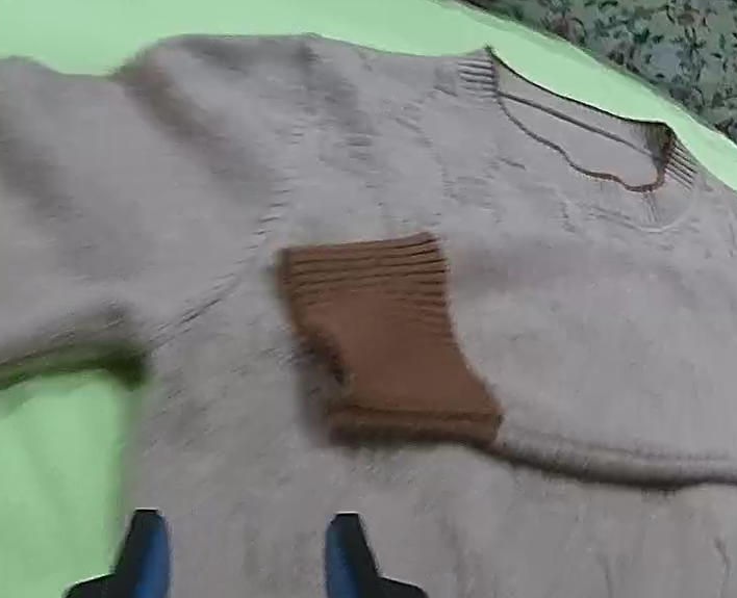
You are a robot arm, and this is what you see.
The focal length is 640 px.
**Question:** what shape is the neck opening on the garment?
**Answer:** Rounded, like a crew neck

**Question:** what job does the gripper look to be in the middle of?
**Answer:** It looks like it's folding a sweater, with one sleeve already laid across the front.

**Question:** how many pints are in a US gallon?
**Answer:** There are 8 pints in a US gallon.

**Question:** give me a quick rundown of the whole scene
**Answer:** A greyish-beige knit sweater is spread out on a light green surface, with one sleeve folded over its front so the brown ribbed cuff rests on the chest. Two dark gripper tips with blue inner faces show at the bottom edge. A patterned surface with small dark leafy shapes is visible in the top right corner.

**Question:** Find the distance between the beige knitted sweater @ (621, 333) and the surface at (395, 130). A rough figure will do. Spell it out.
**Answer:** six inches

